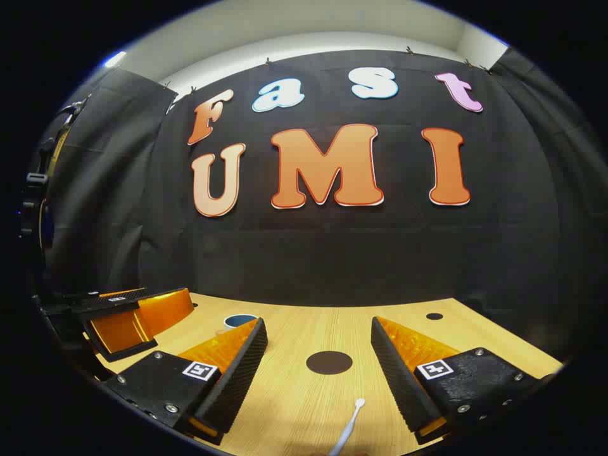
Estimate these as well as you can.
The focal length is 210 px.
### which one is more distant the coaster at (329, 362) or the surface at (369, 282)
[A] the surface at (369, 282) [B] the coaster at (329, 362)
A

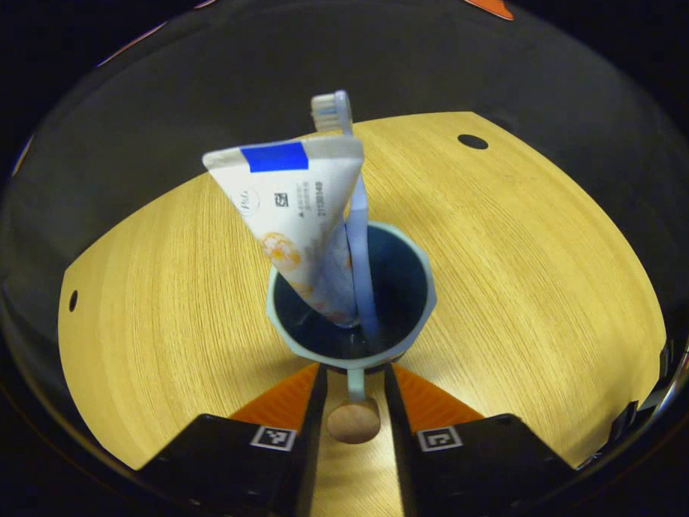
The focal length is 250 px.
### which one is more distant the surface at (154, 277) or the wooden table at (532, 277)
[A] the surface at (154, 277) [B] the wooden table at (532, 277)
A

